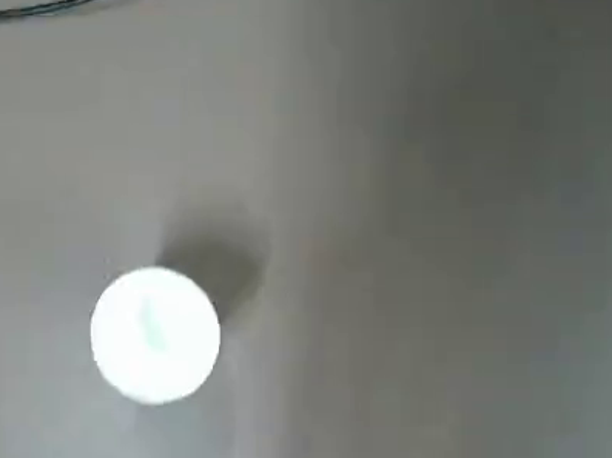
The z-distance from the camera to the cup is 13 inches.
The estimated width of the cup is 3 inches.
